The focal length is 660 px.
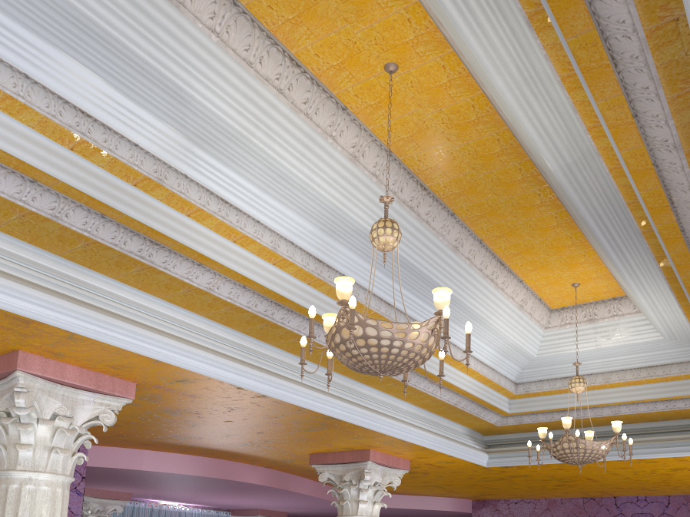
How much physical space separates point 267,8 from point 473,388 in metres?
5.26

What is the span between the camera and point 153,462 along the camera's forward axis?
30.3ft

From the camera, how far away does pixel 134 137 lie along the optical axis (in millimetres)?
4480

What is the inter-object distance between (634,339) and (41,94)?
6.61m

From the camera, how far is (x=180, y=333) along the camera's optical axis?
17.7ft

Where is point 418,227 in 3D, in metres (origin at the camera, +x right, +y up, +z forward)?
(0.65, 0.26, 6.12)

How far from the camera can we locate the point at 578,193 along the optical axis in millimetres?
5067

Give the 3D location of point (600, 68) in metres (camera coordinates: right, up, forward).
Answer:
(1.11, 0.79, 3.16)

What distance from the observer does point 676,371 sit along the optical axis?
7837 millimetres

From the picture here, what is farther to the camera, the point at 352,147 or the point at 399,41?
the point at 352,147

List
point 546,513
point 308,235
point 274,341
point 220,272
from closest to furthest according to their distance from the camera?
point 220,272 < point 308,235 < point 274,341 < point 546,513

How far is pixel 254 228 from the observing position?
523 centimetres

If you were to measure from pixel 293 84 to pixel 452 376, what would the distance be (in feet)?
13.7

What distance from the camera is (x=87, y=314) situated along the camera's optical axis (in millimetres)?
4648

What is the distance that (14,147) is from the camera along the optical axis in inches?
157

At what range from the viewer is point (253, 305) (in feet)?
18.5

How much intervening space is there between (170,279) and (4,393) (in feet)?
5.55

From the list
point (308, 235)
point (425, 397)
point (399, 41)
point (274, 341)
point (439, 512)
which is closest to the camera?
point (399, 41)

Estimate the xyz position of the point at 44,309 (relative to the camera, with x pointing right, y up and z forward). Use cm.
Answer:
(-197, -34, 444)

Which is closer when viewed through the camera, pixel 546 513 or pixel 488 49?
pixel 488 49

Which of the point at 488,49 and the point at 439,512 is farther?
the point at 439,512

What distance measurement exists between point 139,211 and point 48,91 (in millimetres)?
831

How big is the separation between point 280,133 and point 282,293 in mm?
1307
